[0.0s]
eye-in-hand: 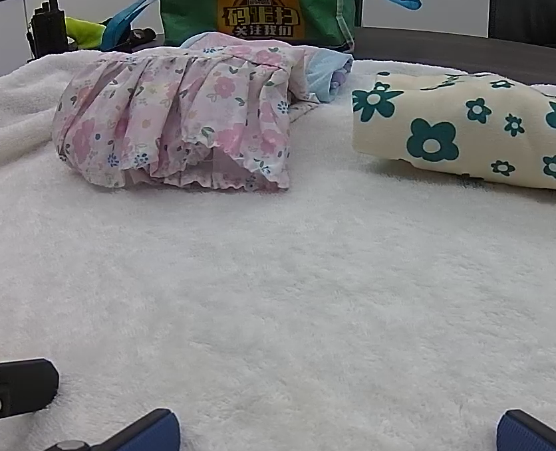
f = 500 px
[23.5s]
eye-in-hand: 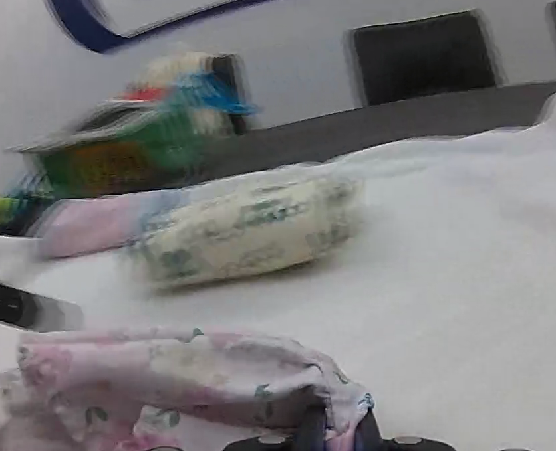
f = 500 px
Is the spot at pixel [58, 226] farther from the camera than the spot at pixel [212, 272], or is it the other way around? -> The spot at pixel [58, 226]
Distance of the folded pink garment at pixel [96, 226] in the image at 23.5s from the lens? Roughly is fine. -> 601 mm
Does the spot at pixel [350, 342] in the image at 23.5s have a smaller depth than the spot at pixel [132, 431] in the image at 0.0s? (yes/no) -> No
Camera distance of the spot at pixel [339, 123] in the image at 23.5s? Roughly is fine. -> 913 mm
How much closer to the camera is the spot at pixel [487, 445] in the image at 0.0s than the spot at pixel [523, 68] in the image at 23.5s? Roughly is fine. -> 2243 mm
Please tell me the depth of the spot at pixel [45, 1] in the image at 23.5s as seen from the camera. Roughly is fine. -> 2518 mm
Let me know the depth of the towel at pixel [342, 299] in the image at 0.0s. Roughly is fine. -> 202 mm
